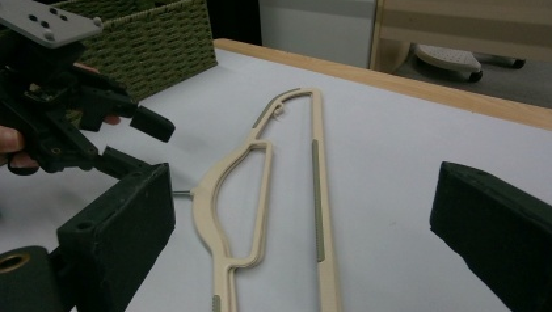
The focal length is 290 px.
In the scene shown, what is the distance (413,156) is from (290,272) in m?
0.184

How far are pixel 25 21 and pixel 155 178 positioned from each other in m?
0.195

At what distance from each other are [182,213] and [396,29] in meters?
1.427

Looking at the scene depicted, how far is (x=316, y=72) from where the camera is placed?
0.481 meters

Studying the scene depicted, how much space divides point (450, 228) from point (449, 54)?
1941 mm

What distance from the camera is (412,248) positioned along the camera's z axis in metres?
0.223

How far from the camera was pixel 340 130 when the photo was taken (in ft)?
1.149

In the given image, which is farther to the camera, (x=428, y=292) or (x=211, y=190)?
(x=211, y=190)

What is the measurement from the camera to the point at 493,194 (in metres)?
0.073

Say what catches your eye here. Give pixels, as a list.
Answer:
- hanger (261, 189)

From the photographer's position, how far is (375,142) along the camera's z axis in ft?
1.072

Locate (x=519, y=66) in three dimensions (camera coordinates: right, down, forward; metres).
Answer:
(1.459, -0.537, 1.690)

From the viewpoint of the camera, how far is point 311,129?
0.358 meters

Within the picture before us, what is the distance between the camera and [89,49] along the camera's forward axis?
38.0cm

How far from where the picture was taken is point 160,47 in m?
0.452

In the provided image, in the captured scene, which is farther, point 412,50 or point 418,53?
point 412,50

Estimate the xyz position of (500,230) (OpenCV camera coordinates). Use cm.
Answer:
(5.6, 1.8, 7.0)

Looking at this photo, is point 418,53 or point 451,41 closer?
point 451,41
